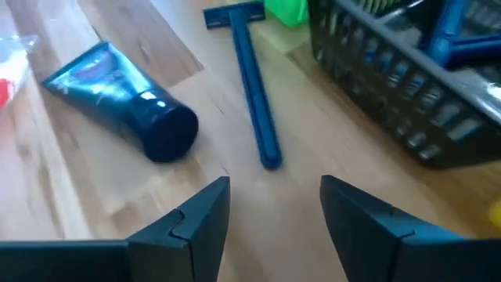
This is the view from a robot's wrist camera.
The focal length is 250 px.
Could you estimate how far the black basket located at x=407, y=78 is from the camera? In cm, please.
About 8.8 cm
Would a move to the left bring the gripper in line with the black basket located at x=407, y=78? Yes or no?
No
Lateral offset, tool tip to the blue razor located at x=252, y=86? In cm, please.
Left 1.2 cm
How far in front of the end effector tip, along its axis, is the blue razor located at x=252, y=86? In cm, please.
About 3.5 cm
in gripper-cam coordinates, is the black basket located at x=407, y=78 an up move or a down move?
Up
